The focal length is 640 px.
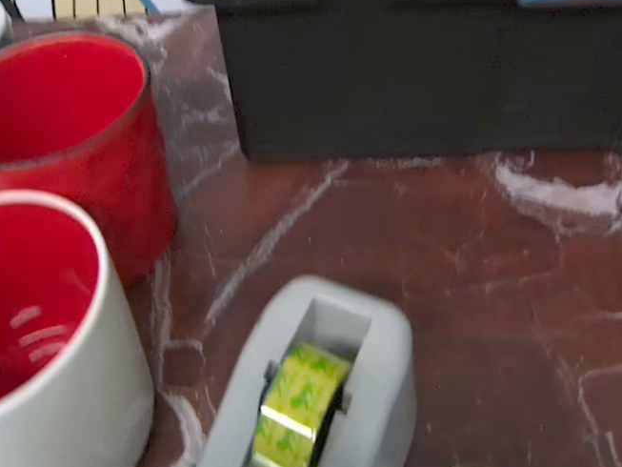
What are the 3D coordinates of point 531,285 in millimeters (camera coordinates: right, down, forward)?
(99, 20, 298)

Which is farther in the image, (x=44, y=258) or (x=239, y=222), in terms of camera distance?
(x=239, y=222)

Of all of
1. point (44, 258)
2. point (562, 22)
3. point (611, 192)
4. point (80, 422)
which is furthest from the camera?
point (611, 192)

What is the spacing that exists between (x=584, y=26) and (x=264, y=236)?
17.5 centimetres

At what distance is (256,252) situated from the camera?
317 mm

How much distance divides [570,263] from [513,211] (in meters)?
0.037

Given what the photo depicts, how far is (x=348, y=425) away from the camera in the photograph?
20.9 centimetres

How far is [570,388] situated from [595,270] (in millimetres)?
61

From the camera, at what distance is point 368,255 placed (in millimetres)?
313

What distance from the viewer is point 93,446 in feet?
0.706

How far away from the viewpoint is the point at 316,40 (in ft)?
0.940

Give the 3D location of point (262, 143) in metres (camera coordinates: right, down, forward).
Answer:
(-0.026, -0.046, 0.340)

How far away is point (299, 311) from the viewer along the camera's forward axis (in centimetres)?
23.3

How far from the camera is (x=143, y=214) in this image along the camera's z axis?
0.281 meters

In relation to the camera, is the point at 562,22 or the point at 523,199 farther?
the point at 523,199

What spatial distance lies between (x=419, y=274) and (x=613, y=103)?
125 millimetres

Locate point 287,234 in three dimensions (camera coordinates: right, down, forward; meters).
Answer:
(-0.012, -0.001, 0.323)

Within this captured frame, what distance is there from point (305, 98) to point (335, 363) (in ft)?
0.478

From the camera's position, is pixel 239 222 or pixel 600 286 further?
pixel 239 222

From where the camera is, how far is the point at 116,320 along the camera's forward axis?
21.1 cm

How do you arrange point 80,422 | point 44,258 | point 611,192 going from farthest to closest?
point 611,192
point 44,258
point 80,422

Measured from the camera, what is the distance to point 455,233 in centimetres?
31.8

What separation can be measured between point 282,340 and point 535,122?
0.181m
